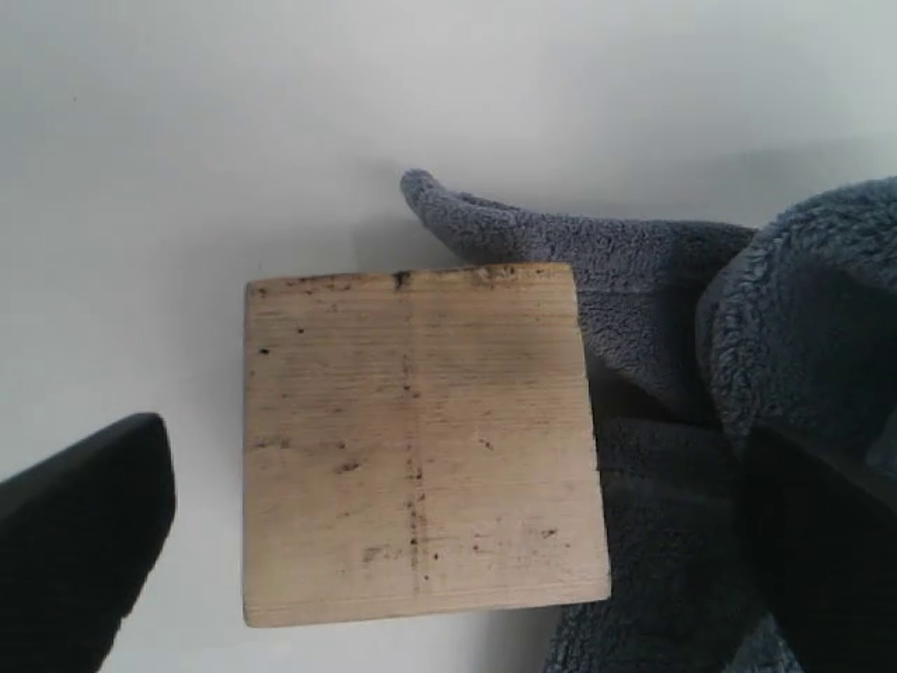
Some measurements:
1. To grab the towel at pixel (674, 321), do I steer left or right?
Right.
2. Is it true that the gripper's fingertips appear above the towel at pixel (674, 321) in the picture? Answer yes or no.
No.
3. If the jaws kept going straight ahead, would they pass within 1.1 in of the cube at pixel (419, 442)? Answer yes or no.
Yes.
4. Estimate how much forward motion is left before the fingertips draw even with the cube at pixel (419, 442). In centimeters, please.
3.4 cm.
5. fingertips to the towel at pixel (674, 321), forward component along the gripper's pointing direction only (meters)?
0.088 m.
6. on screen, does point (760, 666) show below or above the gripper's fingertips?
Below.
